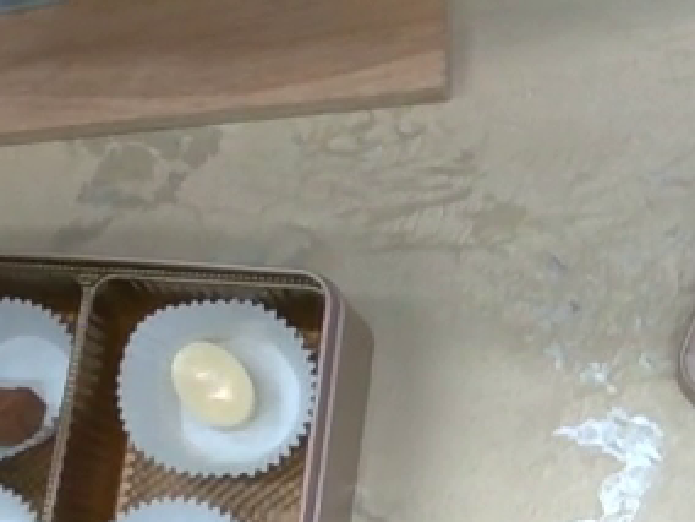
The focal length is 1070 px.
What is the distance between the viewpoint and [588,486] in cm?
38.5

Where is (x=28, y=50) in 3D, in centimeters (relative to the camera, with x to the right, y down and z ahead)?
(-15.0, -10.0, 48.6)

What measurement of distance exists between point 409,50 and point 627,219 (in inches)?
4.15

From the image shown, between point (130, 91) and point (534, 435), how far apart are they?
22.2 centimetres

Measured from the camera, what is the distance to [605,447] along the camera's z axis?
1.273 feet

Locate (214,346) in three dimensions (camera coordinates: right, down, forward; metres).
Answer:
(-0.052, 0.033, 0.405)

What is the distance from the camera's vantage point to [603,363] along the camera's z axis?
0.397 meters

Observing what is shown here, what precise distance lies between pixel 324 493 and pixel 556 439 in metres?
0.086

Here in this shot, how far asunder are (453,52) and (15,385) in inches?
8.86

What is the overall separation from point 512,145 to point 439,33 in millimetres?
53

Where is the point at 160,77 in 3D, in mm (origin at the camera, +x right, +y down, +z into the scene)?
(-83, -81, 465)

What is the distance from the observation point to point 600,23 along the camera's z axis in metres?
0.438

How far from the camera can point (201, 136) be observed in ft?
1.520

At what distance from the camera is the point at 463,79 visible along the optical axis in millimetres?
444

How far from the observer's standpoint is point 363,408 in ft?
1.340

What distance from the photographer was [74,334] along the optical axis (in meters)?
0.420

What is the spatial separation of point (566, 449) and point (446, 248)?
8.6cm

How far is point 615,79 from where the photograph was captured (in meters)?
0.429
